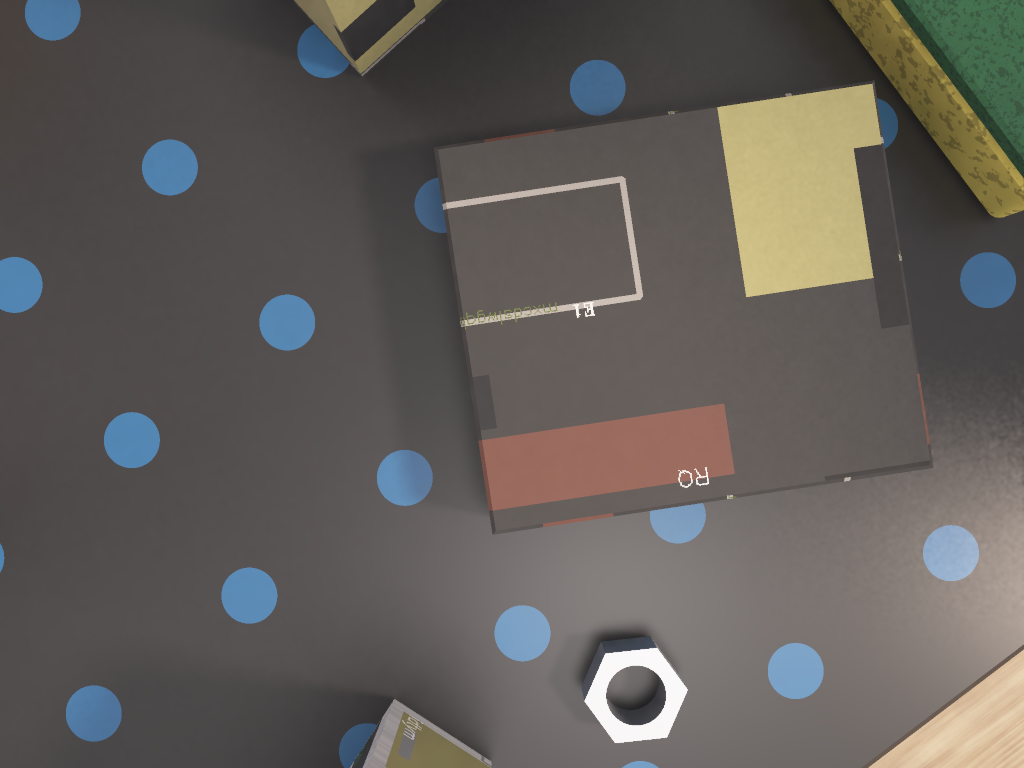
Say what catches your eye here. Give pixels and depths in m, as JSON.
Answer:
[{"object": "nut", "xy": [643, 717], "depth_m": 0.212}]

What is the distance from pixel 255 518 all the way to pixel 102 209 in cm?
7.7

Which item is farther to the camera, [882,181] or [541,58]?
[541,58]

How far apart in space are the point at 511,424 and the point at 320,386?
5.1 cm

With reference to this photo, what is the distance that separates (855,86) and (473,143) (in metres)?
0.076

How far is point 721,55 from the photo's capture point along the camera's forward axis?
0.219 m

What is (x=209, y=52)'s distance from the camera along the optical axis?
219 millimetres

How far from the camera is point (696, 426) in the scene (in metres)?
0.192

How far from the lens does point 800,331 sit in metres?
0.192

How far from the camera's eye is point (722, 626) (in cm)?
21.9

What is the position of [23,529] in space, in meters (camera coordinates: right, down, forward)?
(-0.110, 0.033, 0.219)

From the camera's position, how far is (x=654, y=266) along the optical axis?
0.192 metres

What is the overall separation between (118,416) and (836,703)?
0.569ft

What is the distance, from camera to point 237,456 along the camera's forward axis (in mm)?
219

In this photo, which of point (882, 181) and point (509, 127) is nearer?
point (882, 181)

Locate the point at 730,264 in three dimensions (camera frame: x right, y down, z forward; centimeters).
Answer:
(4.3, -2.4, 19.2)

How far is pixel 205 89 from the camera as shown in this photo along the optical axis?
0.719 ft
